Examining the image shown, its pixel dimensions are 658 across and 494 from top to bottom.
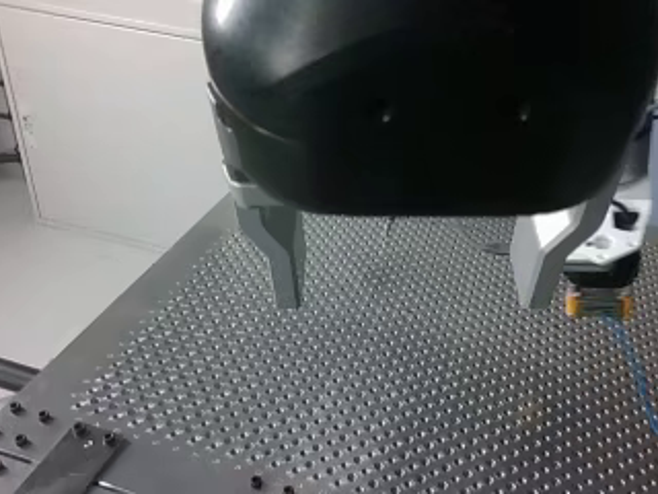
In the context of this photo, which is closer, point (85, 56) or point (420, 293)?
point (420, 293)

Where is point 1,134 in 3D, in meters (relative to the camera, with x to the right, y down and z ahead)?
(-1.138, -0.388, 2.265)

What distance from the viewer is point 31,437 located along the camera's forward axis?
0.576 meters

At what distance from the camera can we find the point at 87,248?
2.058 metres

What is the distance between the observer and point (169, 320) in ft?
2.382

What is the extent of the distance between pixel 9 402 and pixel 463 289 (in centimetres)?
53.1

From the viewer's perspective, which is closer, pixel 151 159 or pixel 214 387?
pixel 214 387

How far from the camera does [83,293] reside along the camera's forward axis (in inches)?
73.64

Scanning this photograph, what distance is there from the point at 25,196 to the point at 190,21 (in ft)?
3.578

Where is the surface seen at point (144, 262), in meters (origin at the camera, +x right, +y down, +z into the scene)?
(-0.579, 0.050, 2.012)

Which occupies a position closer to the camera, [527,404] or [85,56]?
[527,404]

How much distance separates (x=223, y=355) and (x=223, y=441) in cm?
11.8

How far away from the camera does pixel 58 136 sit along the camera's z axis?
1.877m

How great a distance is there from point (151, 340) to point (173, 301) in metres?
0.070

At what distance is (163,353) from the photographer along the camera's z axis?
0.679 meters

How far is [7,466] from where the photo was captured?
1.800 feet

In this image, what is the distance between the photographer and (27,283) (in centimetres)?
189.0
